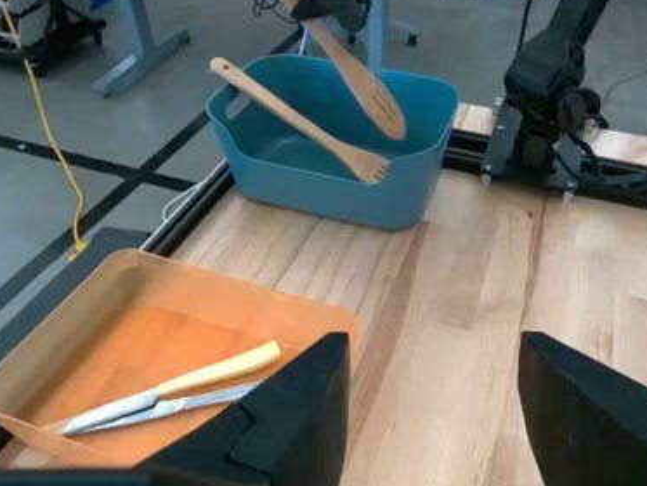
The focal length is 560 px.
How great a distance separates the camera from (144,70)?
2.89 m

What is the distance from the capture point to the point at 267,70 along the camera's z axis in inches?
29.51

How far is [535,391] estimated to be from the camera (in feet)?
0.30

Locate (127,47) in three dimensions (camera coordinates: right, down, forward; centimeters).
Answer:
(-100.4, -100.9, 306.4)

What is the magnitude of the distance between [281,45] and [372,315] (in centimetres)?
279.4

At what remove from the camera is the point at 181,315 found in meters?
0.58

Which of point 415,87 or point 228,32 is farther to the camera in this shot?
point 228,32

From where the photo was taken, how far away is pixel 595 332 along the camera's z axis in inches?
21.20

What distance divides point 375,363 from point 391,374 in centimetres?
1.9

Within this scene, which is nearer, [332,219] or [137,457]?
[137,457]

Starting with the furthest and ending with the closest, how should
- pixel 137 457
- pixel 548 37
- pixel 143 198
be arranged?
pixel 143 198 → pixel 548 37 → pixel 137 457

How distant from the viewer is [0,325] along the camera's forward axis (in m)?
1.72

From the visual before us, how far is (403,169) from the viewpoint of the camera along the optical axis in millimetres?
603

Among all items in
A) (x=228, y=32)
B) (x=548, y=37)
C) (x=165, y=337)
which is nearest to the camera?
(x=165, y=337)

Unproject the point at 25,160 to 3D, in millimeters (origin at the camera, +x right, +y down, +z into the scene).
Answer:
(-1164, -321, 2350)

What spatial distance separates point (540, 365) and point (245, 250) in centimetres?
57.8

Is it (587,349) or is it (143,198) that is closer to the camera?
(587,349)

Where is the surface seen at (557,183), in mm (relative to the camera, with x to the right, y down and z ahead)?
(298, -77, 690)

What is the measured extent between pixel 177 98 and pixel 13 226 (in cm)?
98.0

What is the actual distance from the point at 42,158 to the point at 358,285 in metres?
2.12

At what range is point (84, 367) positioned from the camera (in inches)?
21.21

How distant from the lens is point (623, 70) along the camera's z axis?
2.85m

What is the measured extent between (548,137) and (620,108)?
2261 mm
